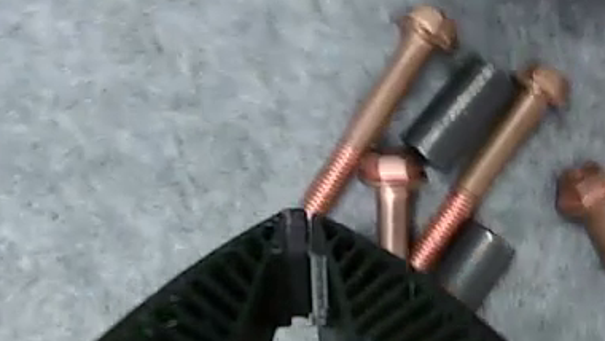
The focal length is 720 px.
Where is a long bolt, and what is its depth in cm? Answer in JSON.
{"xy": [381, 110], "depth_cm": 21.1}
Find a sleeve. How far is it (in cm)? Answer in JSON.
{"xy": [456, 109], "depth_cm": 20.9}
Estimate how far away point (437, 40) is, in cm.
20.7
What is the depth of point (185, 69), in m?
0.210
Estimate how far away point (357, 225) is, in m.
0.221
